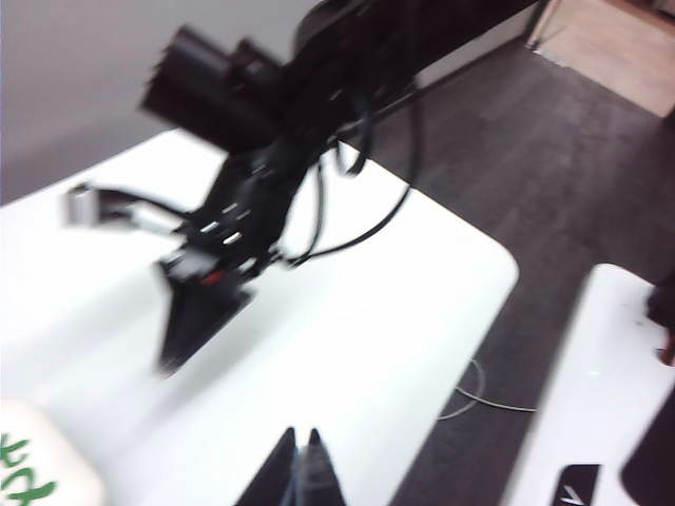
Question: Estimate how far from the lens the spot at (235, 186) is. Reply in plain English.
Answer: It's 0.31 m away.

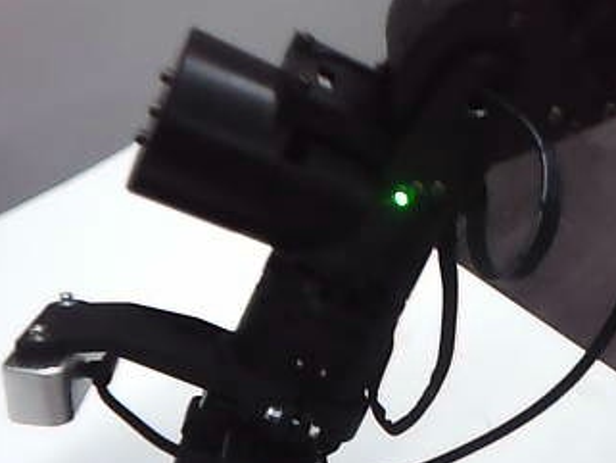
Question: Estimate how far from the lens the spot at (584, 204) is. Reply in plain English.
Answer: It's 2.08 m away.

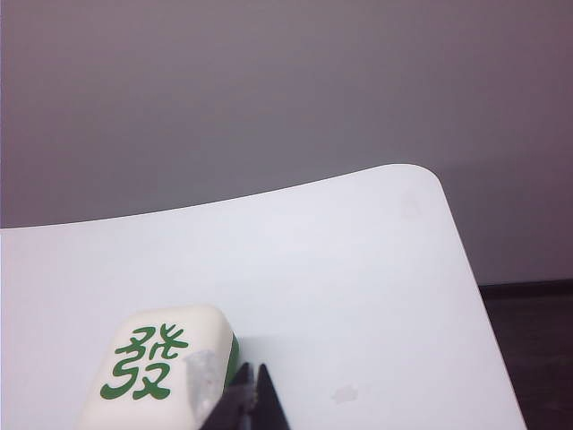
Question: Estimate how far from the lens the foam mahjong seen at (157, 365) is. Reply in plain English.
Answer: It's 0.26 m away.

